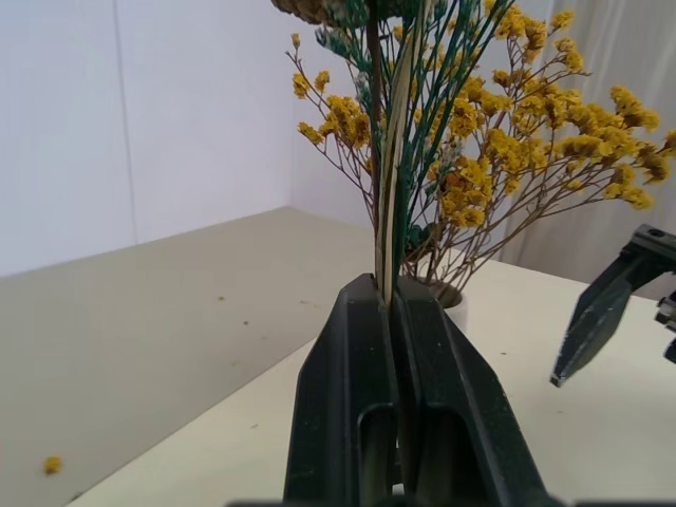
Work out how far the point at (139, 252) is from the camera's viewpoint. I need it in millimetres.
649 mm.
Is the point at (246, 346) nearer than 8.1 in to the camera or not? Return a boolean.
False
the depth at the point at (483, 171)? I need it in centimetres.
22.0 cm.
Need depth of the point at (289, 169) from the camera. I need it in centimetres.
96.2 cm.
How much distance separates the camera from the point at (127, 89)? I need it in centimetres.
60.7 cm.
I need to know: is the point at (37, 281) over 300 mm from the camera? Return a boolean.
True
